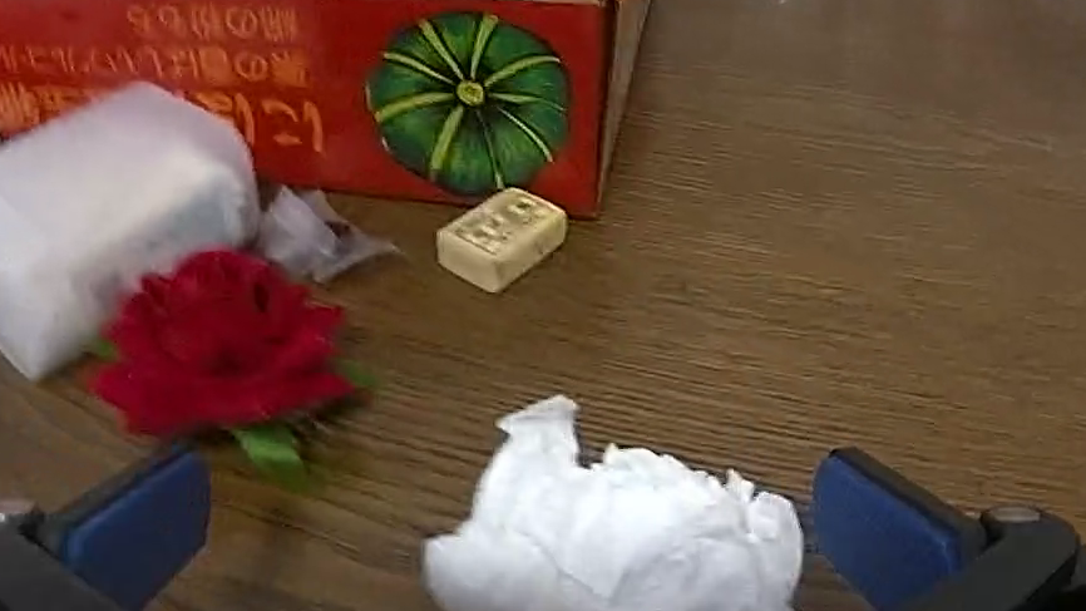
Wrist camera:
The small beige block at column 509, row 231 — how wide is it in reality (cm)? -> It measures about 3.4 cm.
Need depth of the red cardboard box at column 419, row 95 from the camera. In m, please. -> It's roughly 0.264 m from the lens.
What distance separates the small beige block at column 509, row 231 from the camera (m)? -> 0.257 m or so.
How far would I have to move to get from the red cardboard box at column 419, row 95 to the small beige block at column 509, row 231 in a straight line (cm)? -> Roughly 4.7 cm in a straight line.
